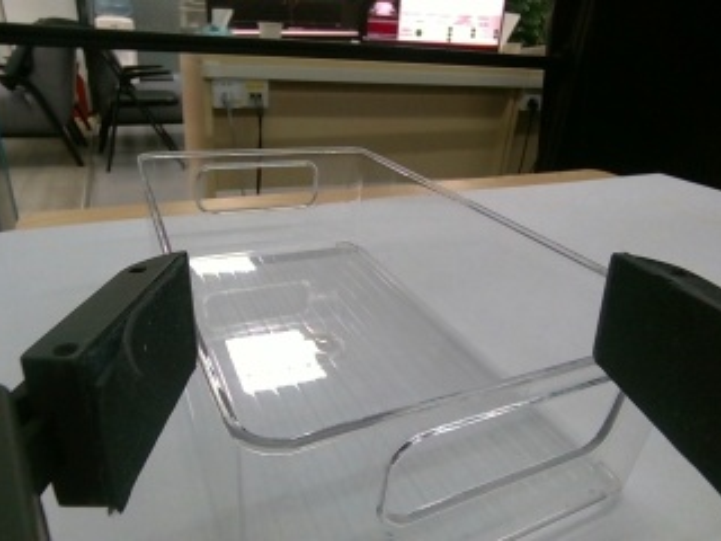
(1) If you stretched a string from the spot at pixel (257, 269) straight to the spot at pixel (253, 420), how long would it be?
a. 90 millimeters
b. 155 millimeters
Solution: b. 155 millimeters
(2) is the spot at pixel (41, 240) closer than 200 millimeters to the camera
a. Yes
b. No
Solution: b. No
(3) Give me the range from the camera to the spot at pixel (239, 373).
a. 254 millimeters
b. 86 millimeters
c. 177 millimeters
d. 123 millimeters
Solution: a. 254 millimeters
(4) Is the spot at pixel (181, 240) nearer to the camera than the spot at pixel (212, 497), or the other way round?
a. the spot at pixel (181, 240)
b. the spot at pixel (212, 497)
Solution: b. the spot at pixel (212, 497)
